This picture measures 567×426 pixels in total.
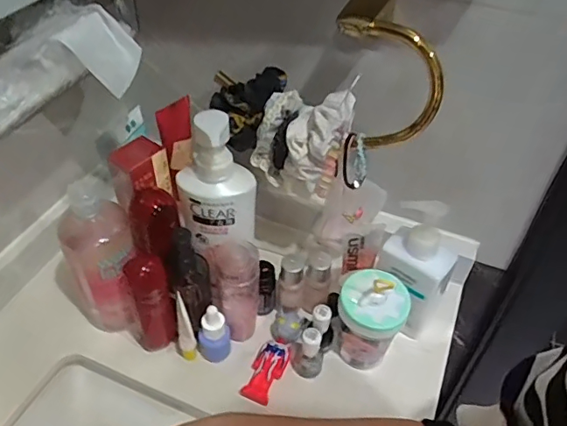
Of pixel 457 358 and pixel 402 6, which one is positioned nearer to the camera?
pixel 402 6

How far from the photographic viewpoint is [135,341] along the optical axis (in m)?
0.56

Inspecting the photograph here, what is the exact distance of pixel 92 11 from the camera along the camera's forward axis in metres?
0.47

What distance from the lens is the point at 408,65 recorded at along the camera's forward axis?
52.3 centimetres

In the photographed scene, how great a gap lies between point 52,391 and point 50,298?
10.5 cm

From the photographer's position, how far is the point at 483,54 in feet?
1.55

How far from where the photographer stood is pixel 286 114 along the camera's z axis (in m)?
0.51

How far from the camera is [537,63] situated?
0.48 m

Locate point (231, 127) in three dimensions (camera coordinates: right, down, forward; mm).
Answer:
(-49, -80, 480)

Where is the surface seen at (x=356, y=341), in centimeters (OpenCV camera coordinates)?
(7.3, 12.9, 51.5)

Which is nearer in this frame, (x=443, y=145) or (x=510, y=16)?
(x=510, y=16)

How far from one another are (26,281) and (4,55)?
0.971 feet

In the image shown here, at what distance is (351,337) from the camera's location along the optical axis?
0.52 m

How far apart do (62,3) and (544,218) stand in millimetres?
556

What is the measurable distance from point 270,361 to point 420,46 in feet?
1.11

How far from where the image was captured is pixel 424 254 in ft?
1.69

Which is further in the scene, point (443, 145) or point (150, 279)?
point (443, 145)

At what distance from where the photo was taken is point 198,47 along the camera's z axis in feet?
1.95

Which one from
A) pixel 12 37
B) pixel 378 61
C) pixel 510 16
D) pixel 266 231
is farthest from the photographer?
pixel 266 231

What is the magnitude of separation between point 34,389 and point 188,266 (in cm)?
20.8

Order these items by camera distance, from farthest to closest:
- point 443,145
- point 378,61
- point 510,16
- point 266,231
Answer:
1. point 266,231
2. point 443,145
3. point 378,61
4. point 510,16

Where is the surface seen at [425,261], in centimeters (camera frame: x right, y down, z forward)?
(14.3, 4.9, 51.6)

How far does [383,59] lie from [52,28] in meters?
0.32
